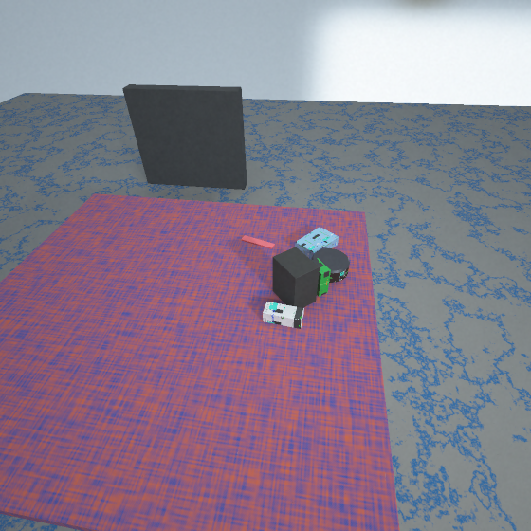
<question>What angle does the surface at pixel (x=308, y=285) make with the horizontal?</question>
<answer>90 degrees</answer>
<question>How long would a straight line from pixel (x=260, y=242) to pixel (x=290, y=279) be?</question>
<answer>0.243 m</answer>
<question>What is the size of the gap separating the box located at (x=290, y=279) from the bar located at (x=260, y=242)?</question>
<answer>0.123 m</answer>
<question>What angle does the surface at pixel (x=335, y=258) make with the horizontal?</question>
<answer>0 degrees</answer>
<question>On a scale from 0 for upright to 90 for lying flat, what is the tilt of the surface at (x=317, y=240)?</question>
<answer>90 degrees</answer>
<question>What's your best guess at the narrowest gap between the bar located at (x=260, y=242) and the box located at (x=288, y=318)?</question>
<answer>0.200 m</answer>
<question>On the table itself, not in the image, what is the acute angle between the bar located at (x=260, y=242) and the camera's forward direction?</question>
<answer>63 degrees</answer>
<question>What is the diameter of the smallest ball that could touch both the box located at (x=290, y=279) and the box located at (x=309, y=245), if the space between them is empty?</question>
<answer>0.082 m</answer>
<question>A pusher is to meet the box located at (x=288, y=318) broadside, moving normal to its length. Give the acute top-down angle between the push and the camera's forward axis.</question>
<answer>15 degrees</answer>
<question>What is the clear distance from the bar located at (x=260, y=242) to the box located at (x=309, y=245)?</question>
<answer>0.053 m</answer>
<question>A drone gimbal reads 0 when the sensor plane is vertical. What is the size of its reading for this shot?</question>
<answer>41 degrees</answer>
